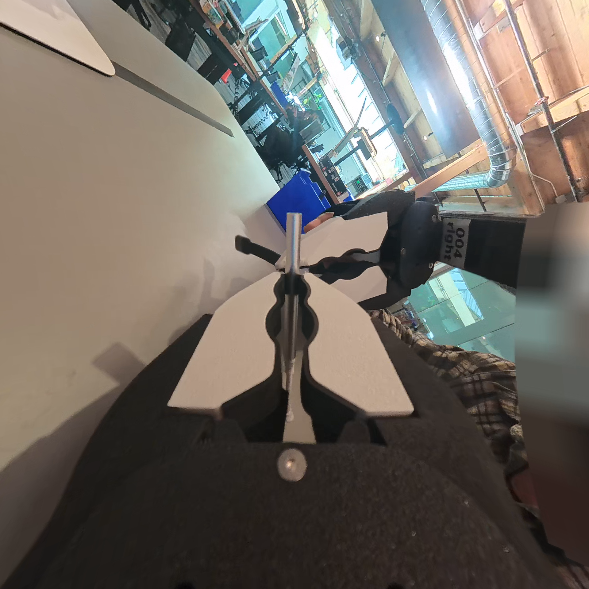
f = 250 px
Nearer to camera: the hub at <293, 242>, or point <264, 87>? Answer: The nearer one is the hub at <293, 242>.
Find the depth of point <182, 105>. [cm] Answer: Point <182, 105> sits about 41.1cm away.
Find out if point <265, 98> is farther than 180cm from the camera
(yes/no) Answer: Yes
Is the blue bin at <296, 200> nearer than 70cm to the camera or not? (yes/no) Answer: Yes
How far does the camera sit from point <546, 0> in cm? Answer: Around 248.3cm.
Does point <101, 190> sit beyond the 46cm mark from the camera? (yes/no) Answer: No
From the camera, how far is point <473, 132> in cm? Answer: Its depth is about 352.5cm.
